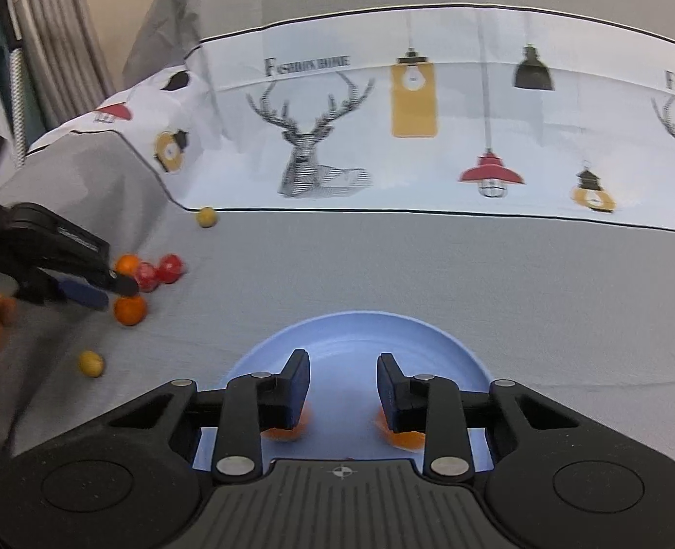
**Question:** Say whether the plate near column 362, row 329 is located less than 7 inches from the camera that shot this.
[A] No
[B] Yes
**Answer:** A

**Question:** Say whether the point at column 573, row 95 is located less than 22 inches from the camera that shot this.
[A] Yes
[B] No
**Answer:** A

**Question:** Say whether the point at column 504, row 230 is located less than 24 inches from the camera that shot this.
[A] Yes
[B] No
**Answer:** A

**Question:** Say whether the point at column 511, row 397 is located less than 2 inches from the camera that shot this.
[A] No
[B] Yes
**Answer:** A

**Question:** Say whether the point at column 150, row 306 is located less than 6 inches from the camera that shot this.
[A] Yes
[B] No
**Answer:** B

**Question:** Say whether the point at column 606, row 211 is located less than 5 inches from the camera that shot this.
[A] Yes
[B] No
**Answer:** B

